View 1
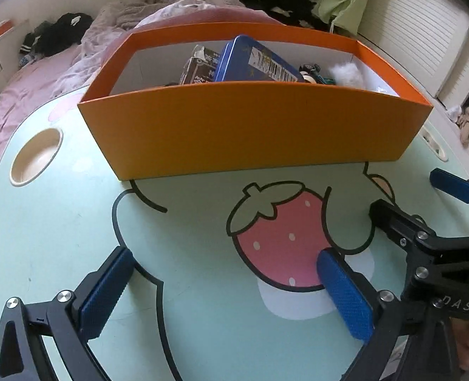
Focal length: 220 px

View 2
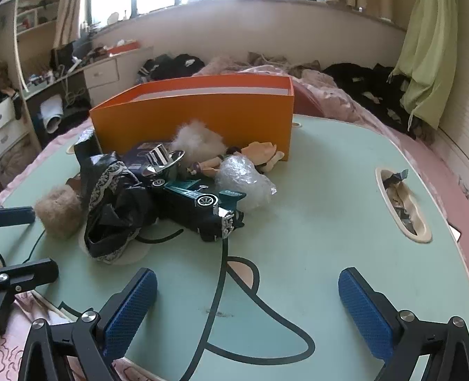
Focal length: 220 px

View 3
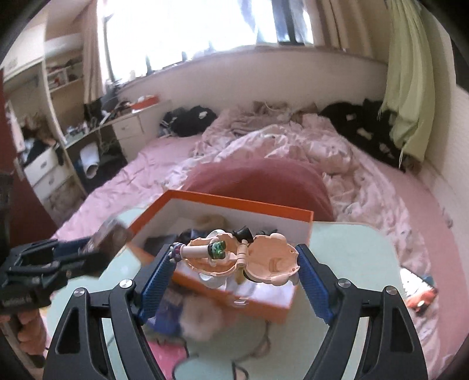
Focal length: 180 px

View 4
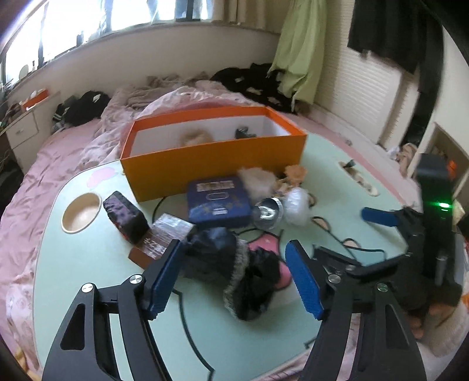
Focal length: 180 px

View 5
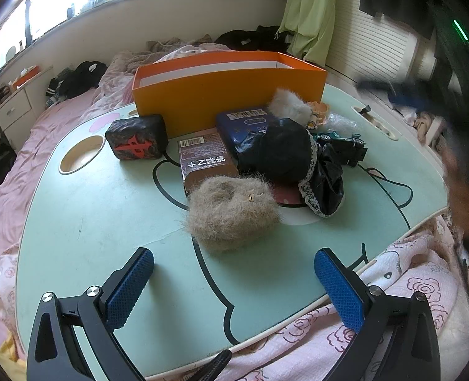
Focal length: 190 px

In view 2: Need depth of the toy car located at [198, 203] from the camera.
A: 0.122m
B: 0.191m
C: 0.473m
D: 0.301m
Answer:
A
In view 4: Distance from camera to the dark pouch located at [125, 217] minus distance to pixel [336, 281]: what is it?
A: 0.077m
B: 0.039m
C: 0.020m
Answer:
A
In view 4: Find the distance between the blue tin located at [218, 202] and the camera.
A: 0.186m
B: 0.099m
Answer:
A
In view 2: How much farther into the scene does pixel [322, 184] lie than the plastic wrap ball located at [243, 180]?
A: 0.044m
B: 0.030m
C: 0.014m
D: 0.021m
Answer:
A
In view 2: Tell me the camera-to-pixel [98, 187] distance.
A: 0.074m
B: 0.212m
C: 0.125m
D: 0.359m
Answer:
C
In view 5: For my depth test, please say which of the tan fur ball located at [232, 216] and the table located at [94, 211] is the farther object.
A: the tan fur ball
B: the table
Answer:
B
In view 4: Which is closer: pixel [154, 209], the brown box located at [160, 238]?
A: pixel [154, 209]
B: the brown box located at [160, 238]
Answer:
B
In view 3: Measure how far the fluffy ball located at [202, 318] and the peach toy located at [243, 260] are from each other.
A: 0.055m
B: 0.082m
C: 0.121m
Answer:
C
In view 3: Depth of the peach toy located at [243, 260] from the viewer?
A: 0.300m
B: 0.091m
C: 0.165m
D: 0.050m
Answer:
B
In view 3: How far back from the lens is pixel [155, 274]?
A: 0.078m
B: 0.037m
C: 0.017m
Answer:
A
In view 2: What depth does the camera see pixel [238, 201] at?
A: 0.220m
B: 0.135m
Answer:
B
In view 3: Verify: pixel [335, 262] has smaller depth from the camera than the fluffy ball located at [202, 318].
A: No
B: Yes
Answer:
A
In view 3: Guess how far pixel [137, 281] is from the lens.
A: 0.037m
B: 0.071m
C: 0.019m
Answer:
B
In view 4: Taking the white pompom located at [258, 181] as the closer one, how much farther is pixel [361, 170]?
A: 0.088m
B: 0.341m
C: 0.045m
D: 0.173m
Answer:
A
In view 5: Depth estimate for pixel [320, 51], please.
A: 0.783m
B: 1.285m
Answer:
A
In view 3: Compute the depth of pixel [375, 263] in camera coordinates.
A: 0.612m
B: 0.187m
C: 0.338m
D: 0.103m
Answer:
B
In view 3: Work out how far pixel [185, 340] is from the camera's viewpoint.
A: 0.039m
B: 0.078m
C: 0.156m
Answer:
C
